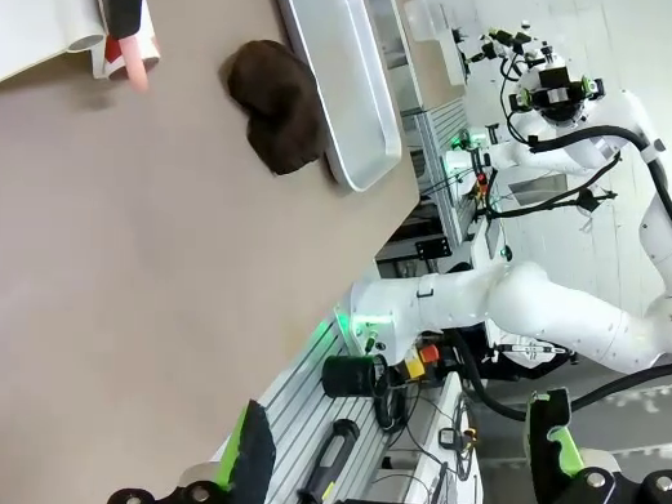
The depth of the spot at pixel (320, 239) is 24.1 inches.
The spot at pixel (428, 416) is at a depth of 42.4 inches.
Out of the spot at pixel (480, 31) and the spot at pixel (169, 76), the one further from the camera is the spot at pixel (480, 31).
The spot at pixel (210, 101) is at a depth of 17.5 inches.
